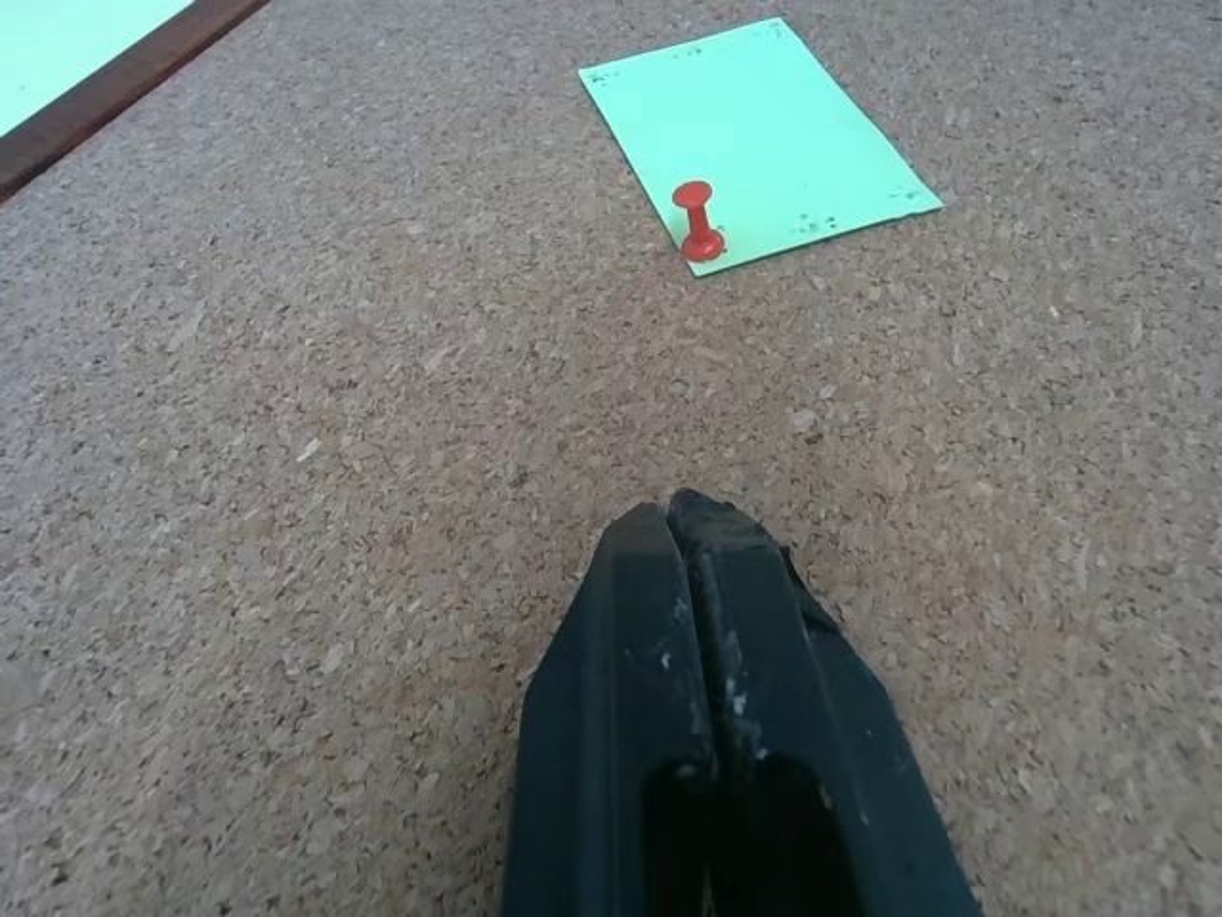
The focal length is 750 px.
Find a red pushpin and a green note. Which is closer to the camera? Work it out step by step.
Red pushpin: at (701, 247), depth ≈ 13.4 cm
Green note: at (736, 109), depth ≈ 16.2 cm
Depths: 13.4 < 16.2
Answer: red pushpin
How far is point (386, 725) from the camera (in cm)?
9.3
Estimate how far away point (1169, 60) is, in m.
0.160
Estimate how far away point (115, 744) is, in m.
0.095
